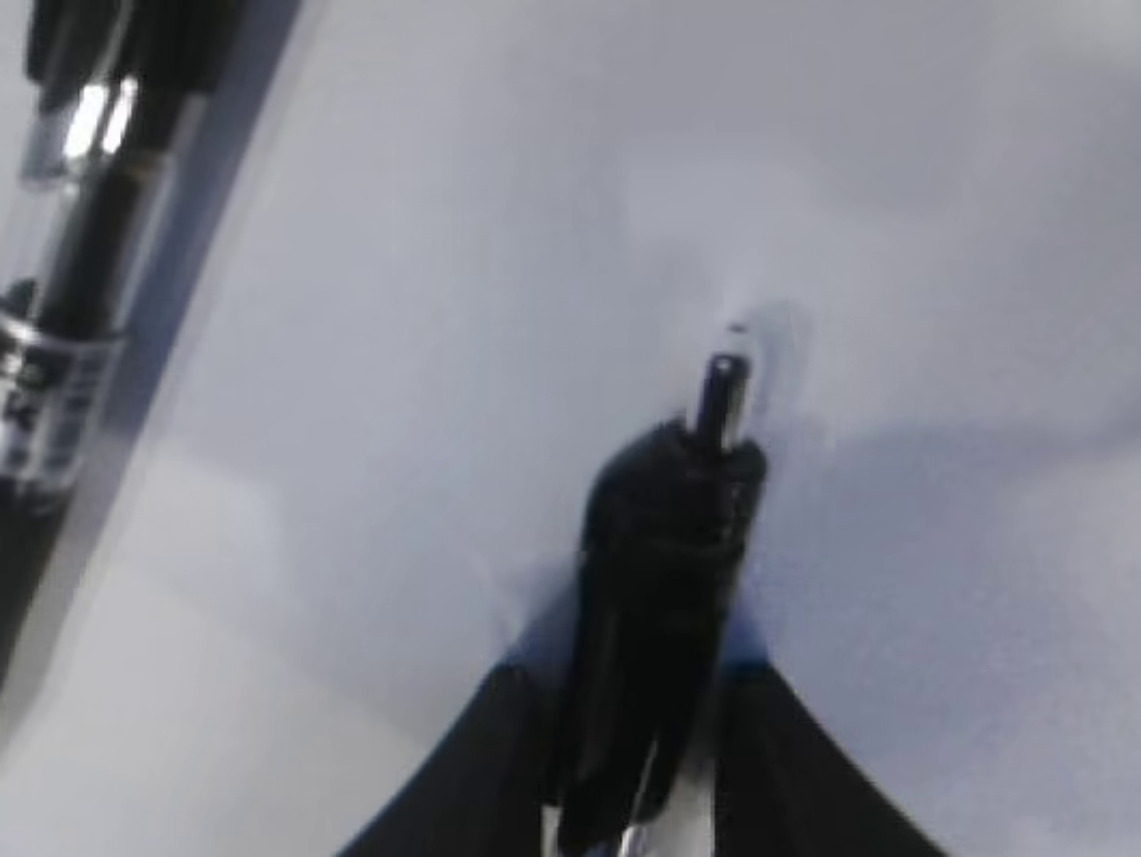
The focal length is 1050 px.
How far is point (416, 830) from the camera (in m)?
0.083
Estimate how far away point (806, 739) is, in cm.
9.8
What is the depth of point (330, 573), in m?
0.112
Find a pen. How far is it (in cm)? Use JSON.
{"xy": [674, 500], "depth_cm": 9.8}
